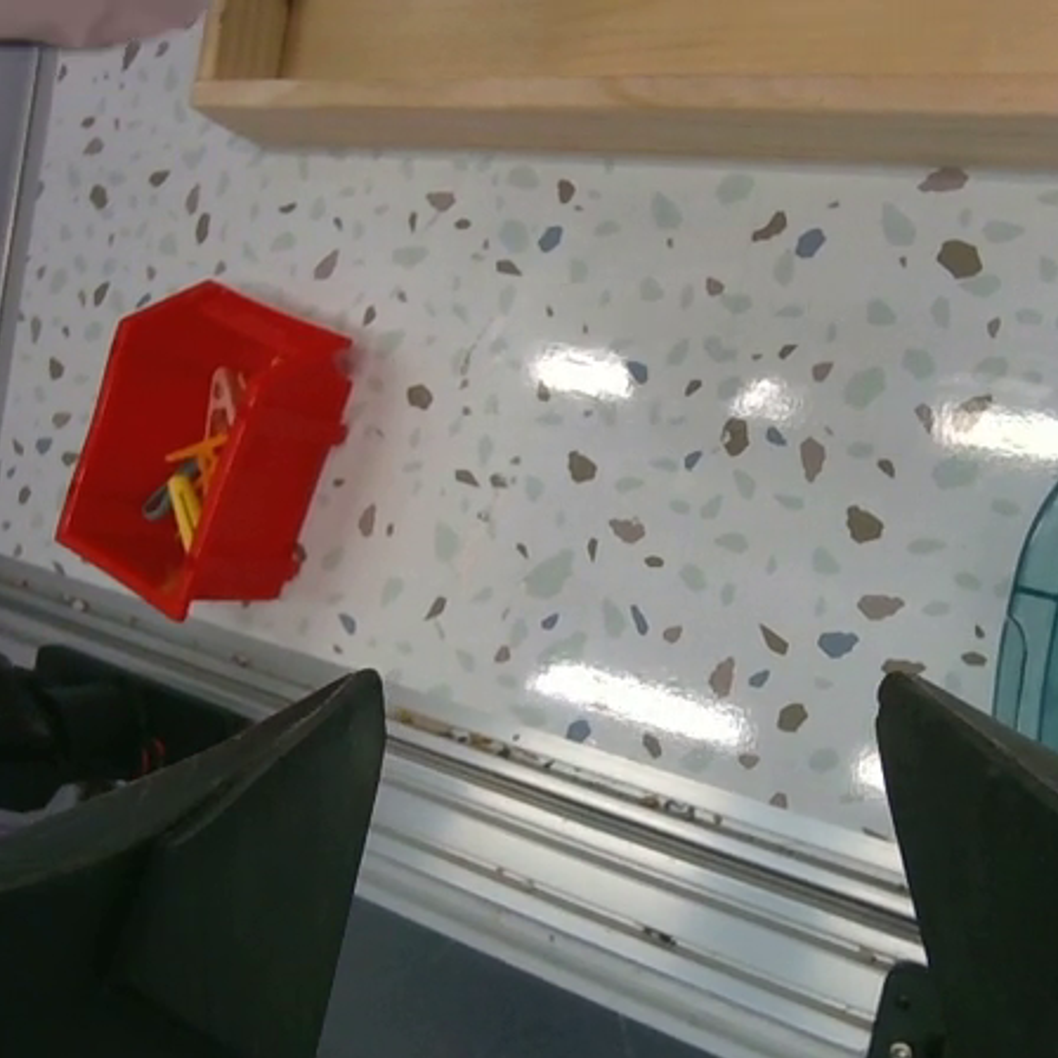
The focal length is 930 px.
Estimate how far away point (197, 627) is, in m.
0.612
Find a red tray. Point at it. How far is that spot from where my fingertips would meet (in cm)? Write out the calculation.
Where the fingertips would meet: pixel (628, 693), depth ~ 14.9 cm
Red tray: pixel (171, 348), depth ~ 55.7 cm
Forward = object depth - fingertip depth = 55.7 - 14.9 = 40.8 cm
Right of the fingertips ~ -28.0 cm
Down from the fingertips ~ -15.8 cm
Total distance = sqrt(forward**2 + right**2 + down**2) = sqrt(40.8**2 + (-28.0)**2 + (-15.8)**2) = 51.9 cm
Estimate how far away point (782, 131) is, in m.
0.422
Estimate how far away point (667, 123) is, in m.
0.439
